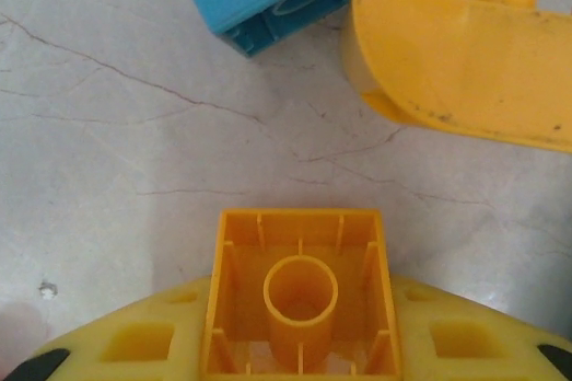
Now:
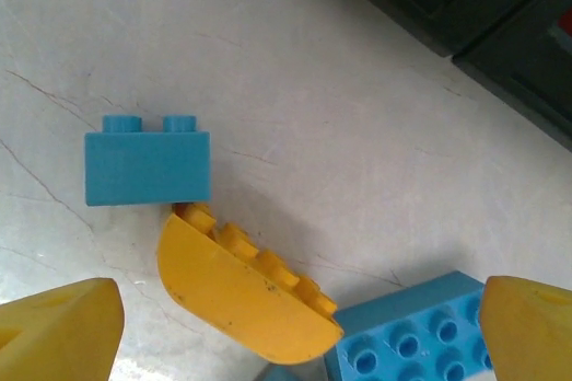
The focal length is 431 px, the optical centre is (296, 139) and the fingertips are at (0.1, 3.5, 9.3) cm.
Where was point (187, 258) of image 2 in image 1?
[423, 41]
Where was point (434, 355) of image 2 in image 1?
out of view
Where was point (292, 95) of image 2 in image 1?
out of view
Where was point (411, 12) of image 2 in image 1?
out of view
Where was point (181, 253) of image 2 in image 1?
[406, 37]
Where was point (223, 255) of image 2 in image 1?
[483, 11]
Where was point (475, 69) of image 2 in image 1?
out of view
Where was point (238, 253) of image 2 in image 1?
[504, 0]
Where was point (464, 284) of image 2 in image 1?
out of view
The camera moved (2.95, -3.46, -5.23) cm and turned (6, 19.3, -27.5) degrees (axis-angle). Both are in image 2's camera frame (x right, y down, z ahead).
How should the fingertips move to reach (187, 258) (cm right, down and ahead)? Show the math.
In image 1: (423, 41)
Lens distortion: small
With the camera's turn undone = (423, 41) rotated by (-6, -19.3, 27.5) degrees = (297, 122)
Shift in y = 122 − 258 = -136 px
Pixels from centre = 122 − 139 = -17 px
Depth = (focal length × move down − pixels from centre × move ahead) / shift = (431 × (-3.46) − (-17) × (-5.23)) / (-136) = (-1491.26 − 88.91) / (-136) = -1580.17 / (-136) = 11.6 cm
Right of the camera = (x − centre x) × depth / focal length = (187 − 296) × 11.6 / 431 = -2.9 cm
Down from the camera = (y − centre y) × depth / focal length = (258 − 139) × 11.6 / 431 = 3.2 cm
Offset = (right, down, depth) − fingertips = (-2.9, 3.2, 11.6) − (0.1, 3.5, 9.3) = (-3.0, -0.3, 2.3) cm
Would closing now pinch that exact spot? no
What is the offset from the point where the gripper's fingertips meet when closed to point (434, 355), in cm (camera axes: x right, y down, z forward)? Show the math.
In image 1: out of view, so can't triangulate
Depth ≈ 15.2 cm
Right of the camera = (x − centre x) × depth / focal length = (434 − 296) × 15.2 / 431 = 4.9 cm
Down from the camera = (y − centre y) × depth / focal length = (355 − 139) × 15.2 / 431 = 7.6 cm
Offset = (right, down, depth) − fingertips = (4.9, 7.6, 15.2) − (0.1, 3.5, 9.3) = (4.8, 4.1, 5.9) cm
Would closing now pinch that exact spot? no
